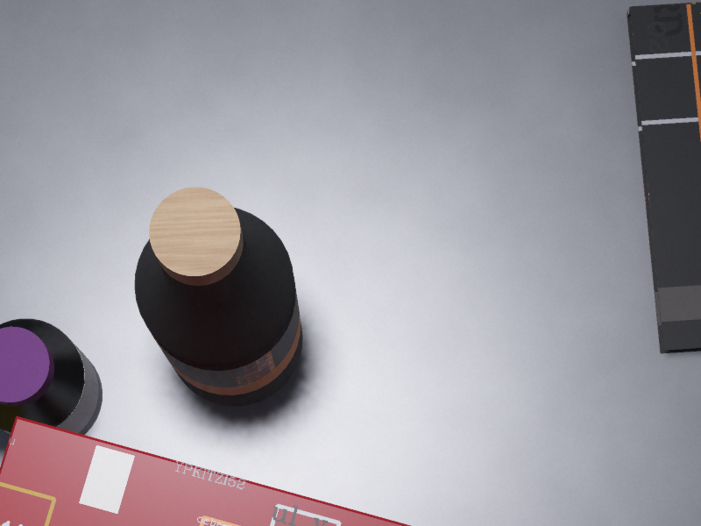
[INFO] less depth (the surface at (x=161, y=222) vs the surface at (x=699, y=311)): surface at (x=161, y=222)
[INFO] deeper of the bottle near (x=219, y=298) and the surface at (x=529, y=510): surface at (x=529, y=510)
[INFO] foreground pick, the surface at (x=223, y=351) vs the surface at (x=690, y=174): surface at (x=223, y=351)
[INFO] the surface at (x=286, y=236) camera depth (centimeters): 86.8
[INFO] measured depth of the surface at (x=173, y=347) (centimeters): 71.6
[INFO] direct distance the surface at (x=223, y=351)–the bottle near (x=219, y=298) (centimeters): 4.3
